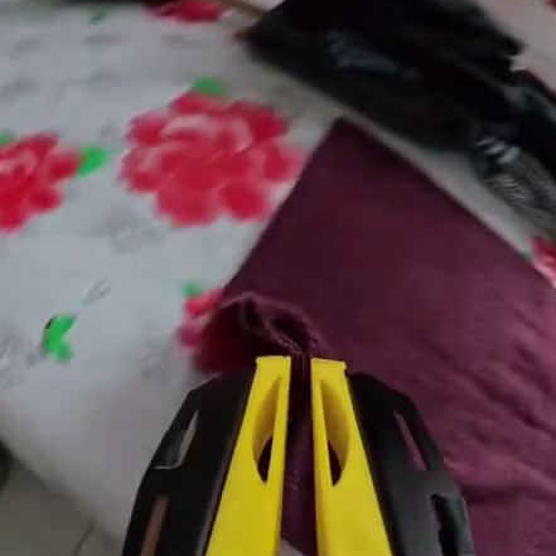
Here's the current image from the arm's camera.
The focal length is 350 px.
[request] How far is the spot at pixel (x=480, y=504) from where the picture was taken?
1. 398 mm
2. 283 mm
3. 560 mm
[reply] 2
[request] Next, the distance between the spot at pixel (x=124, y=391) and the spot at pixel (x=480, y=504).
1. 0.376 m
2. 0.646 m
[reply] 1
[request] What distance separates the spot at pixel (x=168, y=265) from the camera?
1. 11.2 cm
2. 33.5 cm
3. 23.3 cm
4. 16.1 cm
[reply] 2
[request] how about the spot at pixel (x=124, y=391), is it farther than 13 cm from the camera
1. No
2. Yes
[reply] 2
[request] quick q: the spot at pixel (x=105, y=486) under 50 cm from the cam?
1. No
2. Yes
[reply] 2
